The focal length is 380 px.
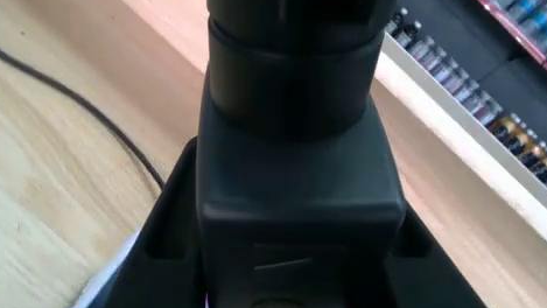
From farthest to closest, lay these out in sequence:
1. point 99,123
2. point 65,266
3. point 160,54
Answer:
1. point 160,54
2. point 99,123
3. point 65,266

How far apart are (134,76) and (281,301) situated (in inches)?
14.38

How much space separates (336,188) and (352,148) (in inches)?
0.40

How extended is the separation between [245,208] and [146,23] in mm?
406

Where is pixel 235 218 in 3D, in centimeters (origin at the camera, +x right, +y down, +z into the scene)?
(-0.7, 1.2, 6.8)

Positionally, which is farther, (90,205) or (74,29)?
(74,29)

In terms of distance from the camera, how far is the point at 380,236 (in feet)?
0.238

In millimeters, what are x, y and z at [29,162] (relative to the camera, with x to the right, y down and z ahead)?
(-166, 6, 246)

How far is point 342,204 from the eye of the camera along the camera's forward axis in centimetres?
7.0

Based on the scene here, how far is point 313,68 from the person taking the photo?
65mm

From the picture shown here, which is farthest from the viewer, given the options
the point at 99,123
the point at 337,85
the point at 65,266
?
the point at 99,123

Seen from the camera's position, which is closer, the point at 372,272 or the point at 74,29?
the point at 372,272

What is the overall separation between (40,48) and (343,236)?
0.350m

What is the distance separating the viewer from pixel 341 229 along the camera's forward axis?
0.232 feet

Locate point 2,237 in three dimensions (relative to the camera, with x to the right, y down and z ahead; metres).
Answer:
(-0.155, 0.048, 0.205)

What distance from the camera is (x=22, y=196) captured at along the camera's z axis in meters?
0.229

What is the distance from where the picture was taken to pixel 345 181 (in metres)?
0.073

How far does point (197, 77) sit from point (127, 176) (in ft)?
0.541

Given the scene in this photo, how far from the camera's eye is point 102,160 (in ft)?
0.965

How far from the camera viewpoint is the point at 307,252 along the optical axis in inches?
2.90

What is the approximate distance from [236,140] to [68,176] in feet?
0.767

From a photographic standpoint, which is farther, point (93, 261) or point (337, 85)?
point (93, 261)

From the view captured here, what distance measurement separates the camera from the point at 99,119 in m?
0.321
